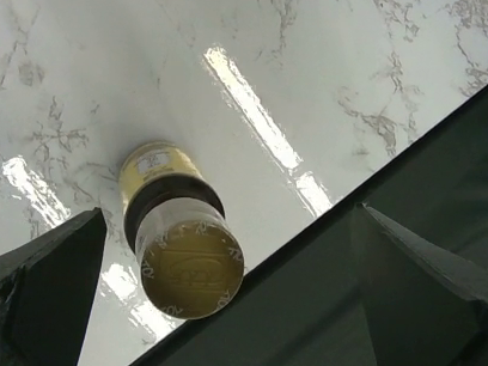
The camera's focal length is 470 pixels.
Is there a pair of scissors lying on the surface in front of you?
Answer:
No, there are no scissors in view.
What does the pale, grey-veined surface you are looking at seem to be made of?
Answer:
Marble or a glossy marble-look material
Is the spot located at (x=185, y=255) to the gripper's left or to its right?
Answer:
Left
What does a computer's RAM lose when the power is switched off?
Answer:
The data stored in it
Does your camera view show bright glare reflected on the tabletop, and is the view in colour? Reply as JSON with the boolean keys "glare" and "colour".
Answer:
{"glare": true, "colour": true}
